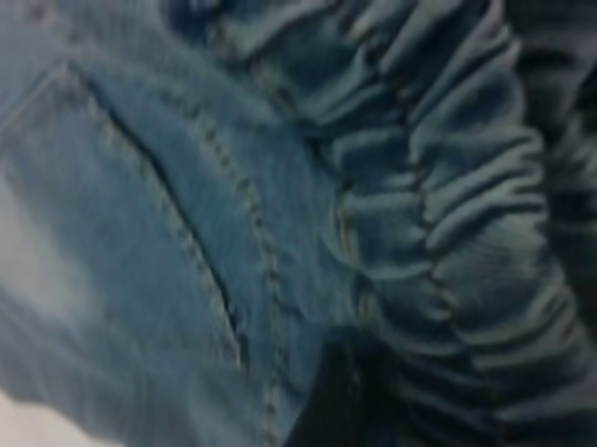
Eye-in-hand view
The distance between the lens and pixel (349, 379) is 4.2 inches.
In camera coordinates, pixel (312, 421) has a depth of 3.6 inches.
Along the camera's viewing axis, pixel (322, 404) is 3.8 inches out.
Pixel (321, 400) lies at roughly 3.9 inches from the camera.
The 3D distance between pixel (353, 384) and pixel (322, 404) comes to 0.4 inches.
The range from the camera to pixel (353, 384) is 4.1 inches.
